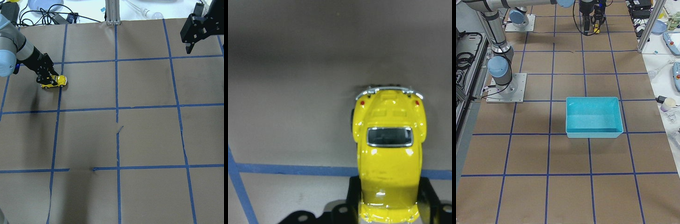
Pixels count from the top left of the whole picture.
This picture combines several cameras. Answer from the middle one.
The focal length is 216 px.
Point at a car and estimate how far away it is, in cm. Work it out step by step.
Pixel: (389, 149)
Edge pixels: (356, 155), (422, 153)
Size in pixels = √((422 − 356)² + (155 − 153)²) = 66 px
Real size ≈ 4.0 cm
Distance = focal length × real size ÷ size in pixels = 216 × 4.0 ÷ 66 = 13.1 cm
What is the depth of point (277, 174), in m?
0.18
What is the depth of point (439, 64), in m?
0.13
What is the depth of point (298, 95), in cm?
14.9
